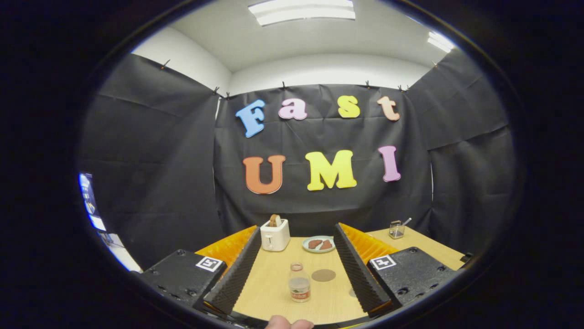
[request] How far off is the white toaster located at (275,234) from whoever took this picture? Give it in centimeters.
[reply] 69
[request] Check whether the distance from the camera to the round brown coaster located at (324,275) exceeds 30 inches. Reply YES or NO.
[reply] NO
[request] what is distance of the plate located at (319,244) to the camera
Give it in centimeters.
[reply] 73
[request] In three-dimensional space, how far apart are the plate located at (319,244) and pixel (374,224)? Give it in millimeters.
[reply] 498
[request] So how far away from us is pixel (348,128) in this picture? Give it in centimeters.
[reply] 110
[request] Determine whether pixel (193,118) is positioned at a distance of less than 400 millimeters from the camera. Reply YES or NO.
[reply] NO
